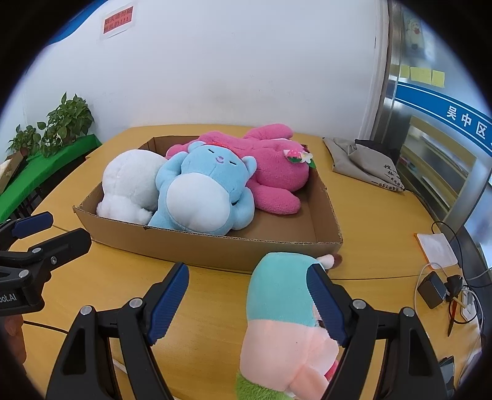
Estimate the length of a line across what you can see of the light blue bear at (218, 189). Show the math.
Physical size ≈ 17.3 cm
Endpoints: (155, 180), (252, 195)
Size in pixels = √((252 - 155)² + (195 - 180)²) = 98 px
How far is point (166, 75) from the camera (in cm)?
70.5
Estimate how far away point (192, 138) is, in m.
0.48
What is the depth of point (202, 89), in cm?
76.4
